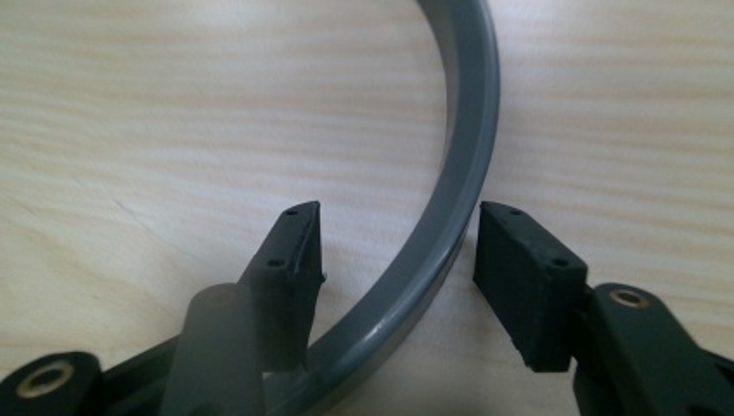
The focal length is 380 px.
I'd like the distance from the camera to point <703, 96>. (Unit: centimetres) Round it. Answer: Roughly 13 centimetres.
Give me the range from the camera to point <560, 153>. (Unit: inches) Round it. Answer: Roughly 5 inches.
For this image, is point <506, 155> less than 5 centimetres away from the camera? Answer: No.
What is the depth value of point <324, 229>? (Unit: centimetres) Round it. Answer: Roughly 12 centimetres.
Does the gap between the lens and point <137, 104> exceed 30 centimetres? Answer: No.
